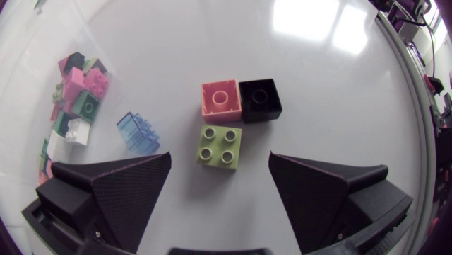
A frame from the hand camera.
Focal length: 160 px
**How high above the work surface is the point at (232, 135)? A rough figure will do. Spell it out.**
Two centimetres.

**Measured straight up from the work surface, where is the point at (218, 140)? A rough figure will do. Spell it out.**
Two centimetres.

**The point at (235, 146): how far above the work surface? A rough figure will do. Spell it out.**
Two centimetres.

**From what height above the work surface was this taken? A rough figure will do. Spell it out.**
Fourteen centimetres.

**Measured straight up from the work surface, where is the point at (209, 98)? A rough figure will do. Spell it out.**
Two centimetres.

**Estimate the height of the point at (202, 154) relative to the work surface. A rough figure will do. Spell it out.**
Two centimetres.

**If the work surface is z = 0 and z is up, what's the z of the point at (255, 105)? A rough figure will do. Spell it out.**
Two centimetres.

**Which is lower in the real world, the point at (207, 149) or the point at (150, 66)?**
The point at (150, 66).

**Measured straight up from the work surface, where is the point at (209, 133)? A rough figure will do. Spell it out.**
Two centimetres.

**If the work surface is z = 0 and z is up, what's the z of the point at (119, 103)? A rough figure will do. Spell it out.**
Zero centimetres.

